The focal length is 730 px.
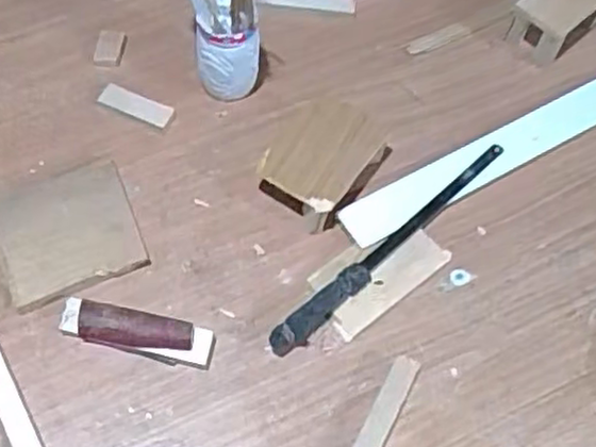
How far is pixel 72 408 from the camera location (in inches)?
23.24

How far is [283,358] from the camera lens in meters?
0.633

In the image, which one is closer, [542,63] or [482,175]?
[482,175]

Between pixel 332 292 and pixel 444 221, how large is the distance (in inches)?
5.37

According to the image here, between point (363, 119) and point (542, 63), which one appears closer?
point (363, 119)

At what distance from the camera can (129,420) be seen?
1.947 feet

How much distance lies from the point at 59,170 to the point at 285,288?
0.247 meters

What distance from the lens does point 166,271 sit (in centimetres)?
66.0

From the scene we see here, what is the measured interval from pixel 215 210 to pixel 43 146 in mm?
186

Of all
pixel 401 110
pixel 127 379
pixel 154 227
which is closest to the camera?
pixel 127 379

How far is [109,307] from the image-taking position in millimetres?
614

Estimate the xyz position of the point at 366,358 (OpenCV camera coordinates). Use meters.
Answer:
(0.057, 0.115, 0.642)

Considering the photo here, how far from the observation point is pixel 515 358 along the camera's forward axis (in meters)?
0.656

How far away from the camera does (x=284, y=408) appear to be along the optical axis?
2.018 ft

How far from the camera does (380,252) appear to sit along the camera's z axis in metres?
0.676

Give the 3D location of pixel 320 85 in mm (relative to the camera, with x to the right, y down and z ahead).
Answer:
(23, -147, 786)

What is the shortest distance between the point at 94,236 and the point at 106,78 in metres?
0.204

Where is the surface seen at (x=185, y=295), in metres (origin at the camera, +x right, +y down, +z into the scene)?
(-0.102, 0.064, 0.652)

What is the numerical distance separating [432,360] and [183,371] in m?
0.213

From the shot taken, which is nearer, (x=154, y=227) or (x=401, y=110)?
(x=154, y=227)

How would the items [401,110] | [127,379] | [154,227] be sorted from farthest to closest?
[401,110] → [154,227] → [127,379]

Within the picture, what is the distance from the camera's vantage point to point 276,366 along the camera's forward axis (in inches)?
24.82

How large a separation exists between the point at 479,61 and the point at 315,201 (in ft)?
0.919
